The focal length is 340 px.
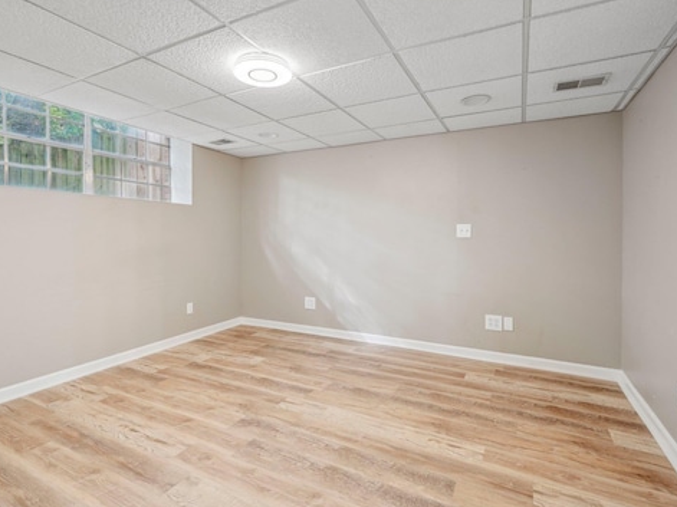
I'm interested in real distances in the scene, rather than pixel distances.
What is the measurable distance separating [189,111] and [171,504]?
281 cm

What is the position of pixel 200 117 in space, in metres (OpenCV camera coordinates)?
(-1.28, -1.26, 3.07)

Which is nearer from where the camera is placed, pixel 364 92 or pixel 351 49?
pixel 351 49

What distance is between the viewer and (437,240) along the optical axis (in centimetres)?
377

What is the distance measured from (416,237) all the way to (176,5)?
299 centimetres

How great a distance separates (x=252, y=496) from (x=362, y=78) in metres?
2.54

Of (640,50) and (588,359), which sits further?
(588,359)

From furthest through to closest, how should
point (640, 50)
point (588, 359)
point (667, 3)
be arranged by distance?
point (588, 359)
point (640, 50)
point (667, 3)

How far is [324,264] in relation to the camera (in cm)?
437

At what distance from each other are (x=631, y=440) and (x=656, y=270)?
3.54 ft

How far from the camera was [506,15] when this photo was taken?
1.68 metres

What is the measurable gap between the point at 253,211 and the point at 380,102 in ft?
8.51

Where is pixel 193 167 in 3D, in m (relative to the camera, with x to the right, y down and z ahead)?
(-1.76, -1.05, 4.05)

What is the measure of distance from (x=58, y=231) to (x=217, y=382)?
6.18 ft

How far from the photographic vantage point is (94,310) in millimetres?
3153

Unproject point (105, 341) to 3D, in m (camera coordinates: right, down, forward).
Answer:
(-2.24, 0.83, 3.26)

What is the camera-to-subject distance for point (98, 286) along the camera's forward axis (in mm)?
3185

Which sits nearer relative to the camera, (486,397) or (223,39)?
(223,39)

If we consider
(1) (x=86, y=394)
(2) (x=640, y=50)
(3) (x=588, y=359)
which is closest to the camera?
(2) (x=640, y=50)

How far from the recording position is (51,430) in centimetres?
221

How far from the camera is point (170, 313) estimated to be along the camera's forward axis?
3886mm

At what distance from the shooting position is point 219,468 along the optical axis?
1.91 metres

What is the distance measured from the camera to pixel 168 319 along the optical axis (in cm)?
387
